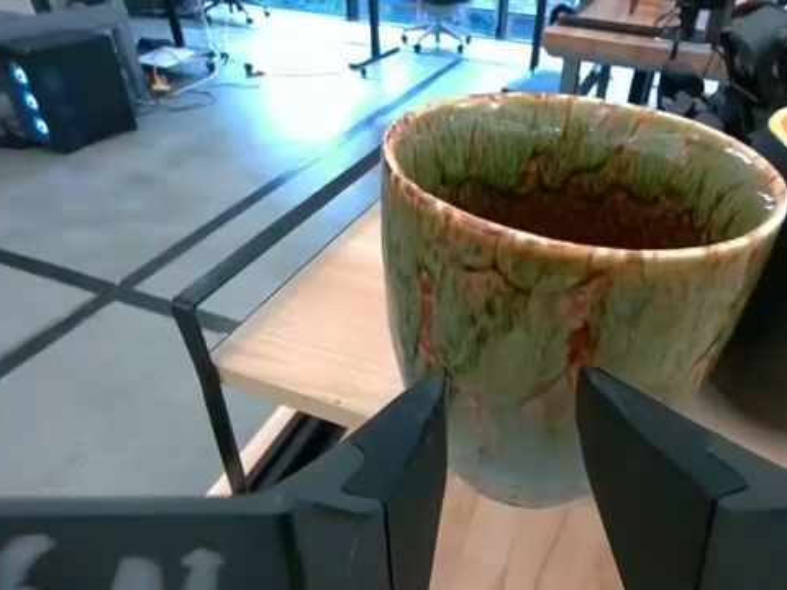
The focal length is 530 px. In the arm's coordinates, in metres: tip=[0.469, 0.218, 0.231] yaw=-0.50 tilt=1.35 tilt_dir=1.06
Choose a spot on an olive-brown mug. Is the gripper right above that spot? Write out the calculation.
Olive-brown mug: pixel (579, 295)
Where the gripper would land: (510, 392)
Offset right in the image ~ 0.012 m
Offset up in the image ~ 0.002 m
Image right, in the arm's axes = (cos(yaw), sin(yaw)) = (cos(-0.50), sin(-0.50)) = (0.878, -0.479)
Image up, in the arm's axes = (-sin(yaw), cos(yaw)) = (0.479, 0.878)
Move = offset right * image right + offset up * image up = 0.012 * (0.878, -0.479) + 0.002 * (0.479, 0.878) = (0.011, -0.004) m
Target = tip + move = (0.469, 0.218) + (0.011, -0.004) = (0.480, 0.214) m
Length of the move = sqrt(0.011**2 + (-0.004)**2) = 0.012 m
Lined up (within 0.02 m)? 0.012 < 0.02, so yes
